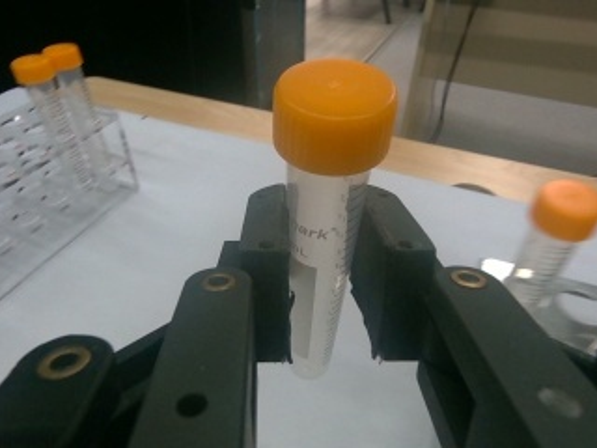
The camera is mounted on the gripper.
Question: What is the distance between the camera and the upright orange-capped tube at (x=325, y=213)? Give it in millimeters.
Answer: 75

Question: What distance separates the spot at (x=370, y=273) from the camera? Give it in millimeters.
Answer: 87

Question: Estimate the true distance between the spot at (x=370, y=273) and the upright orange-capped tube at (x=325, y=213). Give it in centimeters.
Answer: 2.0

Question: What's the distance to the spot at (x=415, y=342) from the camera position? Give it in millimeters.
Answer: 84

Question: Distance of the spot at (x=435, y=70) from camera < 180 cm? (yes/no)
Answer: yes

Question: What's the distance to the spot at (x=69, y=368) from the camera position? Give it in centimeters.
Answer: 5.6

